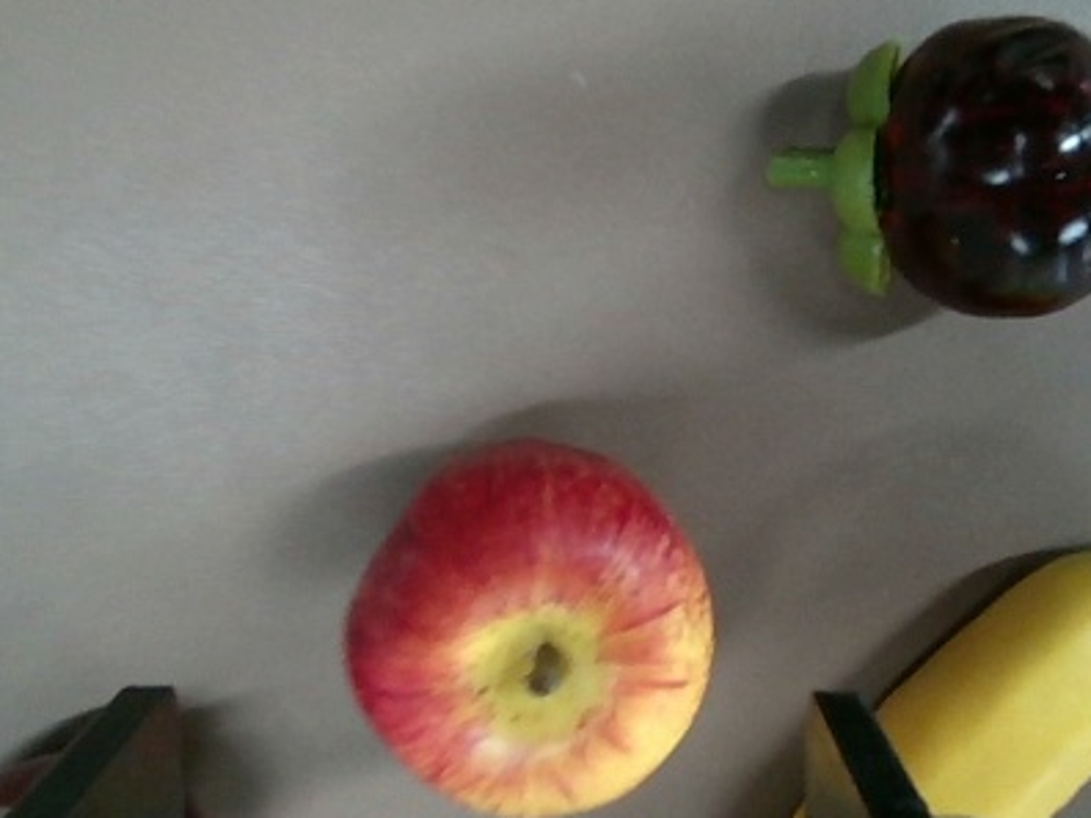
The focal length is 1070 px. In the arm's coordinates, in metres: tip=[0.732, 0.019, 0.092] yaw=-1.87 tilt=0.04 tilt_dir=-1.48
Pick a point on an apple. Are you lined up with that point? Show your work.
Apple: pixel (530, 637)
Spot straight below the gripper: (497, 666)
Offset right in the picture ≈ 0.006 m
Offset up in the picture ≈ 0.005 m
Picture right, in the arm's axes = (cos(yaw), sin(yaw)) = (cos(-1.87), sin(-1.87)) = (-0.295, -0.956)
Picture up, in the arm's axes = (-sin(yaw), cos(yaw)) = (0.956, -0.295)
Move = offset right × picture right + offset up × picture up = 0.006 × (-0.295, -0.956) + 0.005 × (0.956, -0.295) = (0.003, -0.007) m
Target = tip + move = (0.732, 0.019) + (0.003, -0.007) = (0.735, 0.012) m
Length of the move = √(0.003² + (-0.007)²) = 0.008 m
Lined up (within 0.02 m)? 0.008 < 0.02, so yes
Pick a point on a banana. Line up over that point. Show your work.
Banana: pixel (1026, 703)
Spot straight below the gripper: (497, 666)
Offset right in the picture ≈ 0.114 m
Offset up in the picture ≈ -0.024 m
Picture right, in the arm's axes = (cos(yaw), sin(yaw)) = (cos(-1.87), sin(-1.87)) = (-0.295, -0.956)
Picture up, in the arm's axes = (-sin(yaw), cos(yaw)) = (0.956, -0.295)
Move = offset right × picture right + offset up × picture up = 0.114 × (-0.295, -0.956) + (-0.024) × (0.956, -0.295) = (-0.057, -0.102) m
Target = tip + move = (0.732, 0.019) + (-0.057, -0.102) = (0.675, -0.083) m
Length of the move = √((-0.057)² + (-0.102)²) = 0.117 m
Lined up before the move (within 0.02 m)? 0.117 ≥ 0.02, so no
